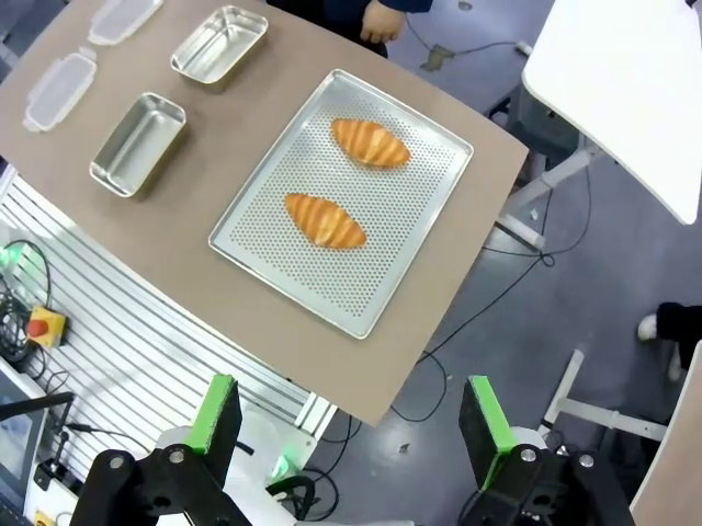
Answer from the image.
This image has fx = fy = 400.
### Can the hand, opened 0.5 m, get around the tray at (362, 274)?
Yep.

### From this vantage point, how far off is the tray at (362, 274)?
About 65.3 cm.

